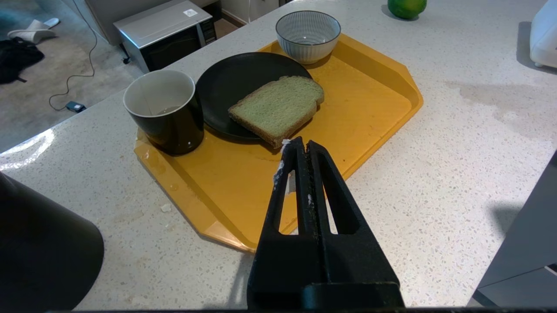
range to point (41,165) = 42.3 centimetres
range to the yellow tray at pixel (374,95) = 49.7 centimetres
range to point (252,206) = 37.6 centimetres
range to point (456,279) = 32.1 centimetres
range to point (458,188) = 38.8 centimetres
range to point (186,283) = 31.6 centimetres
